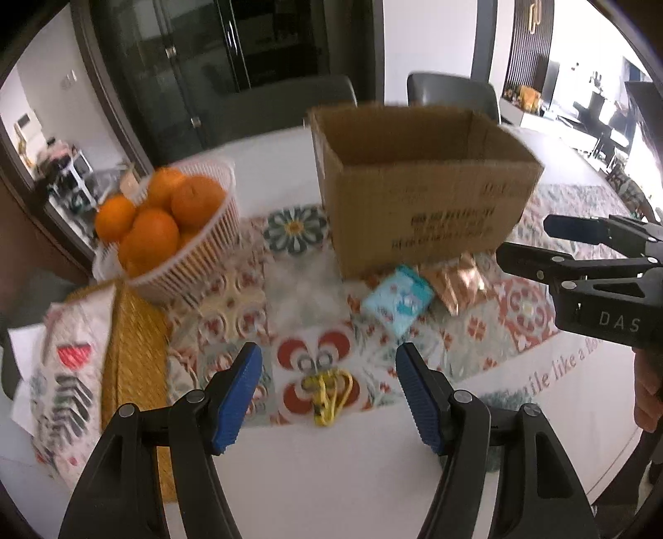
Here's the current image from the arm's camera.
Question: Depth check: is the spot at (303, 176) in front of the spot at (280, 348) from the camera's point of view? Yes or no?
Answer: no

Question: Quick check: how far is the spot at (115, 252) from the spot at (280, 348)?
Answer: 31.4 cm

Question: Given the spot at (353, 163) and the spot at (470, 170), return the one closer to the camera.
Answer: the spot at (470, 170)

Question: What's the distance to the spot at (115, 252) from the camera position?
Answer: 30.1 cm

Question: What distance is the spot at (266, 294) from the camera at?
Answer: 30.4 cm

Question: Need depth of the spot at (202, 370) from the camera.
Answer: 25.8 cm

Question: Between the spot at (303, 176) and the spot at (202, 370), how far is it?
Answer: 34.8 cm

